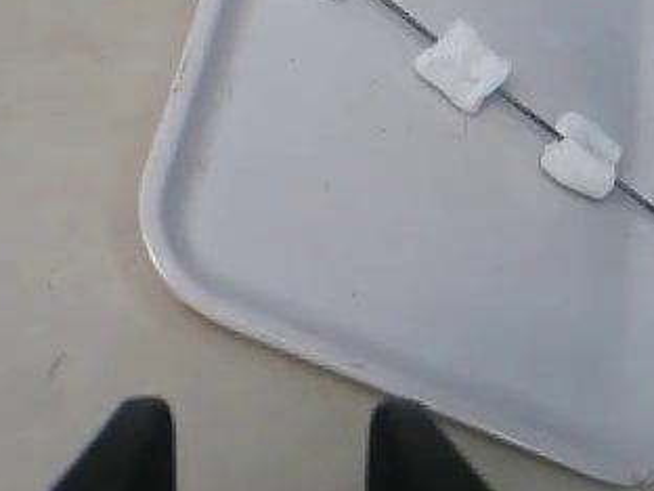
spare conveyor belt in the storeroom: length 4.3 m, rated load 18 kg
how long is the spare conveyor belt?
The spare conveyor belt is 4.3 m long.
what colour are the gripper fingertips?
black
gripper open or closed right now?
open
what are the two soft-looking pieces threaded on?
a thin dark skewer
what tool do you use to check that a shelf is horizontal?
a spirit level
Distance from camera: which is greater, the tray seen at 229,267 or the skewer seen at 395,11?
skewer
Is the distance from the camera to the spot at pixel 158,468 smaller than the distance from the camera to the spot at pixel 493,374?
Yes
